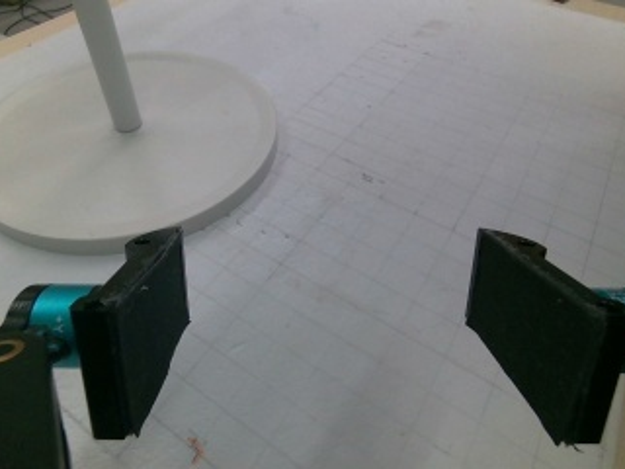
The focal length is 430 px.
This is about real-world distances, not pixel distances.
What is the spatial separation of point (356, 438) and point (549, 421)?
114 millimetres

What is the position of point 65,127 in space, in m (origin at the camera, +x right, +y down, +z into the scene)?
(-0.171, -0.074, 0.282)

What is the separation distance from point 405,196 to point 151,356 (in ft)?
0.722

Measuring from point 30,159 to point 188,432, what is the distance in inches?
8.03

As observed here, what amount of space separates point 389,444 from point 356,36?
14.48 inches

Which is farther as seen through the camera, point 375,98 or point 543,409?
point 375,98

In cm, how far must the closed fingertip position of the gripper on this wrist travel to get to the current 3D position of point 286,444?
10.2

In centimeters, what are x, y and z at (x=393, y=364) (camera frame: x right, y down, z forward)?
(3.8, 6.1, 20.1)

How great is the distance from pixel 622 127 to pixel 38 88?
1.477 feet

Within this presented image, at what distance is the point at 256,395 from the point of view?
187 mm

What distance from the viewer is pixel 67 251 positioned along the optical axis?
22.6 cm

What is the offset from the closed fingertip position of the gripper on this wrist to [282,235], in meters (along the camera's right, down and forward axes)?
(-0.021, -0.007, 0.133)

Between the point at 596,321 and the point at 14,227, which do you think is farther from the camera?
the point at 14,227

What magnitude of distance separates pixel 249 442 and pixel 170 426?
3.4 cm

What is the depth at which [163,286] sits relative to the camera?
0.087m

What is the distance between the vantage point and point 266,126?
296mm

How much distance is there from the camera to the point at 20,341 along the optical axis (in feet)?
0.208

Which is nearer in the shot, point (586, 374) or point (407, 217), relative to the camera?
point (586, 374)

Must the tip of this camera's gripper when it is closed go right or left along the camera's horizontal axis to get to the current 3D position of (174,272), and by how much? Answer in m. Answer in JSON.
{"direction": "left", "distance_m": 0.034}

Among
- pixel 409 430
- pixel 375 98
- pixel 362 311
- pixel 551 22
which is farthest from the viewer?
pixel 551 22

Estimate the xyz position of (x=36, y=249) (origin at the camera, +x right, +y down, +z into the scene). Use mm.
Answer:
(-156, 8, 228)

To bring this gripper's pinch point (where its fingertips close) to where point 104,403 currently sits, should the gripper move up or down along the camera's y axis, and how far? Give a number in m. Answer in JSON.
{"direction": "down", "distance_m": 0.021}

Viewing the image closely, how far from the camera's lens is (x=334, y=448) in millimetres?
176

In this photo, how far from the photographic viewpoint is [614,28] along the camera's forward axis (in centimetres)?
45.7

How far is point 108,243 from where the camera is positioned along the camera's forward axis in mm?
225

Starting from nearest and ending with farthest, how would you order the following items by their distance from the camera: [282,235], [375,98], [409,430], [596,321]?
[596,321] → [409,430] → [282,235] → [375,98]

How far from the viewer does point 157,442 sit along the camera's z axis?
171mm
